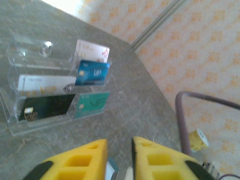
Lengthwise, the black card at (47,106) comes in at around 79 mm.
Out of the teal-green card at (92,104) and the silvery card at (45,83), the one further from the camera is the teal-green card.
The silvery card at (45,83) has a width of 32 mm.
The object referred to as the silvery card at (45,83) is roughly 90 mm long.
In this image, the depth of the white card at (92,50) is roughly 304 mm.
The range from the camera to the black card at (47,106) is 235 mm.
To fit around the white card at (92,50), the fingers should spread 36 mm.
